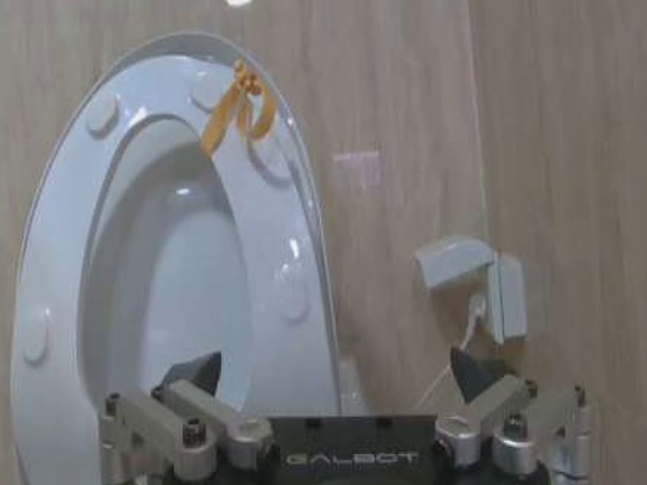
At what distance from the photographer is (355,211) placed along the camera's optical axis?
772mm

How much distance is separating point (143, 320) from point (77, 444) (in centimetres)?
13.1

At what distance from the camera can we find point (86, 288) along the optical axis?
54.7 centimetres

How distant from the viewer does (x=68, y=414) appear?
0.53 meters

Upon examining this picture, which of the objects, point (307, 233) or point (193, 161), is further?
point (193, 161)

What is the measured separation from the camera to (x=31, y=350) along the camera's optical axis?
531mm

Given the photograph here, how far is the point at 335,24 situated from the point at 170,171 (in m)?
0.36

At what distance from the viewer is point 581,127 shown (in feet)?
1.81

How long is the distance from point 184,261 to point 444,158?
440mm

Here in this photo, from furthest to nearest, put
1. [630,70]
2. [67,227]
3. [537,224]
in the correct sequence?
[537,224] > [67,227] > [630,70]

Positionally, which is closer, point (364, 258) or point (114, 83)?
point (114, 83)

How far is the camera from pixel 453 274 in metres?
0.71

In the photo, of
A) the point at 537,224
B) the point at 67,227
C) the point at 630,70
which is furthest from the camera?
the point at 537,224

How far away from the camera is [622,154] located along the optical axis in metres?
0.47

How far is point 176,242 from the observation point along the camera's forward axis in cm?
61.8

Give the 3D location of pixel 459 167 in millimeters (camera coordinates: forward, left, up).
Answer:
(796, -228, 95)

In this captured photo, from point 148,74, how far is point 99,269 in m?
0.18

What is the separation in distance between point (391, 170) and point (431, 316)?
0.618 feet

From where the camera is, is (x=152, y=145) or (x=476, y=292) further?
(x=476, y=292)

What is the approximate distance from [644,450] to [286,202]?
407 mm

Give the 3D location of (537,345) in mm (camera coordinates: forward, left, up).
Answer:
(712, -318, -114)

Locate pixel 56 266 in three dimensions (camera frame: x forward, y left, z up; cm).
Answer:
(54.6, 30.8, -2.0)

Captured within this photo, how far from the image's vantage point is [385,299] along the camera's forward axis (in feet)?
2.51
